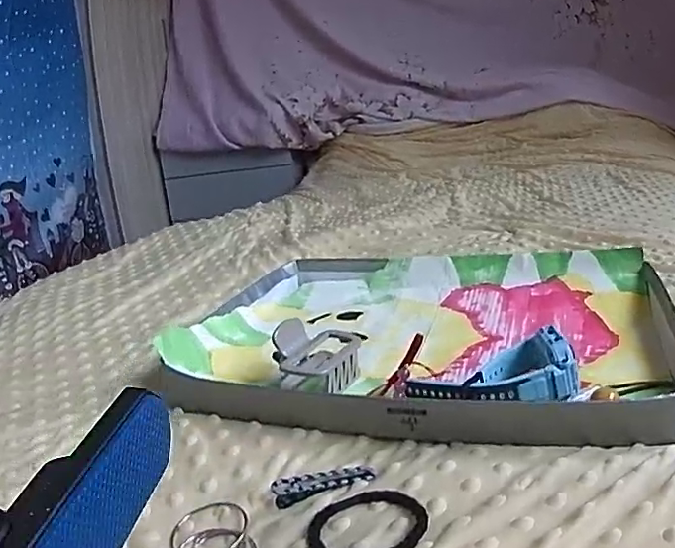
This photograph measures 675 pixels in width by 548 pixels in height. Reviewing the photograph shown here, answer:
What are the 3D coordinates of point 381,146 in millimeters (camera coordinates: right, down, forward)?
(104, -311, 1460)

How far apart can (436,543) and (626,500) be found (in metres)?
0.09

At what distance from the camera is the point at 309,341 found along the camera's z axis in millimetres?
425

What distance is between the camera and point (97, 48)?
1469mm

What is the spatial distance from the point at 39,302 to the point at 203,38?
130.9 cm

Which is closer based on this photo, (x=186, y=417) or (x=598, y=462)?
(x=598, y=462)

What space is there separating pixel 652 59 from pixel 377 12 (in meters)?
0.84

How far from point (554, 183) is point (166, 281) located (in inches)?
25.48

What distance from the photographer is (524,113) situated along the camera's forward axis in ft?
4.53

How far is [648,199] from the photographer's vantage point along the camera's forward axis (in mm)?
761

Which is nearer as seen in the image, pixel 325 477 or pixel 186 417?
pixel 325 477

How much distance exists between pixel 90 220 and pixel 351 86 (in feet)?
2.54

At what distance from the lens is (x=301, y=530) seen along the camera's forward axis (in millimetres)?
291

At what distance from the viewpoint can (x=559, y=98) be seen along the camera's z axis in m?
1.34

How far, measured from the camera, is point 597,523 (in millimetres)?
248

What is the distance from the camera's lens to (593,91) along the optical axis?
1.33 metres

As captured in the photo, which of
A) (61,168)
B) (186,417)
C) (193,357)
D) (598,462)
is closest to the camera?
(598,462)

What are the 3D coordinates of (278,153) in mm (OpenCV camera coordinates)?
(-163, -321, 1611)

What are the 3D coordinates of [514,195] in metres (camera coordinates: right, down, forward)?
(0.279, -0.122, 0.927)

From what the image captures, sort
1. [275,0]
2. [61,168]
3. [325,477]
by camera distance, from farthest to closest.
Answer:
[275,0] → [61,168] → [325,477]

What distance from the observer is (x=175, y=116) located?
1.68m

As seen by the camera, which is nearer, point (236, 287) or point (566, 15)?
point (236, 287)

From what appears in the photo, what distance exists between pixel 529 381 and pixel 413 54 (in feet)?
4.77
